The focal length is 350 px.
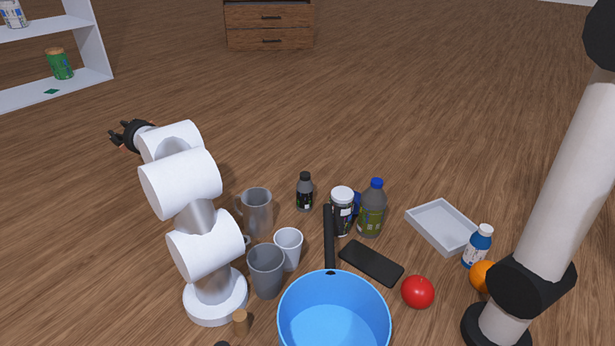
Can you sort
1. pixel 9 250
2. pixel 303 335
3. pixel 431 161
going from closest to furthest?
pixel 303 335, pixel 9 250, pixel 431 161

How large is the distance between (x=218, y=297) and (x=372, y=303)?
30.5cm

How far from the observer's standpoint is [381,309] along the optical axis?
0.653 m

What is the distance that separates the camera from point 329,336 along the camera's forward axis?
69.9 centimetres

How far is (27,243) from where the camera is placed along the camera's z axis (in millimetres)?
876

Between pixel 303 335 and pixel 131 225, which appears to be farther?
pixel 131 225

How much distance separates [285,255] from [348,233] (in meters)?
0.210

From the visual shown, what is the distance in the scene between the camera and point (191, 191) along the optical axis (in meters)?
0.595

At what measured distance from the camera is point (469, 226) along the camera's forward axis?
95.0cm

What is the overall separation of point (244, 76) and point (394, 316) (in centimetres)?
143.6

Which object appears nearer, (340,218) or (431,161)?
(340,218)

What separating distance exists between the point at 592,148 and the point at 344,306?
0.524 meters

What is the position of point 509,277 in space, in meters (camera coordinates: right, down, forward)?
(0.329, 0.169, 0.570)

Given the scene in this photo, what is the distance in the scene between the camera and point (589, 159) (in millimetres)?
438

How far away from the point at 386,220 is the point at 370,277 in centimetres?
20.9

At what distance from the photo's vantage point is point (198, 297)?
28.00 inches

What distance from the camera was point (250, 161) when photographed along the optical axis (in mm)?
1192

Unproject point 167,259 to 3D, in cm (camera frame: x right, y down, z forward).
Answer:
(-33.9, 21.0, 84.6)

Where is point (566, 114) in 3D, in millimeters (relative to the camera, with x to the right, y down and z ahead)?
(1150, -257, 1554)

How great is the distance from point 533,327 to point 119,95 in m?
1.715

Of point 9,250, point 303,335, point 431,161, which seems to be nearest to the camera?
point 303,335

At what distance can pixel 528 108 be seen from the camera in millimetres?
1601
